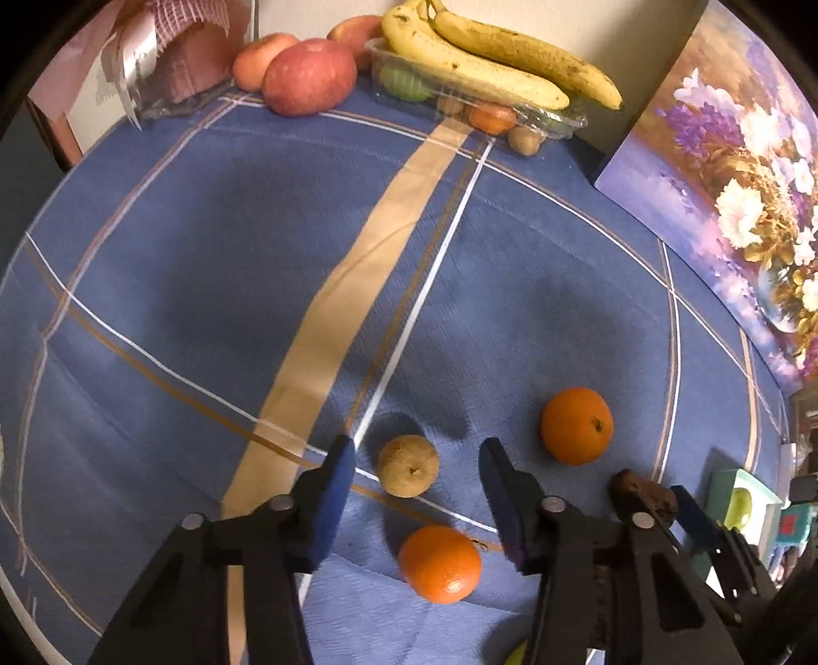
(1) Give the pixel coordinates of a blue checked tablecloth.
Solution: (205, 287)
